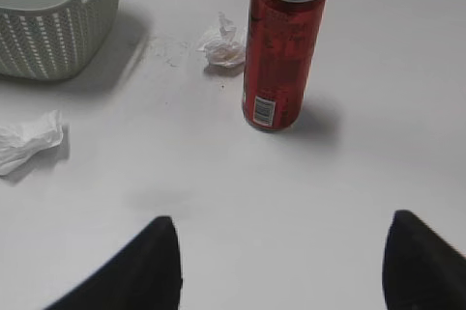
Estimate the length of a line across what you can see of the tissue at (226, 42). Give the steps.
Actual span ≈ 4.1 cm
Endpoints: (209, 62), (236, 32)
Apparent span = √((236 - 209)² + (62 - 32)²) = 40 px
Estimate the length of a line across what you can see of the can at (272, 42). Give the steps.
Actual span ≈ 5.2 cm
Endpoints: (248, 41), (313, 46)
Apparent span = √((313 - 248)² + (46 - 41)²) = 65 px
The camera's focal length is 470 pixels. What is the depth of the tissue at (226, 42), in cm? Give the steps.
Depth = focal length · actual span / apparent span = 470 · 4.1 / 40 = 48.2 cm
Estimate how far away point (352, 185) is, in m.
0.420
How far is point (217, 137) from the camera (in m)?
0.431
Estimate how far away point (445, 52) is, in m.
0.548
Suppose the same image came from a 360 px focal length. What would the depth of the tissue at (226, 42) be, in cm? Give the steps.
Depth = focal length · actual span / apparent span = 360 · 4.1 / 40 = 36.9 cm
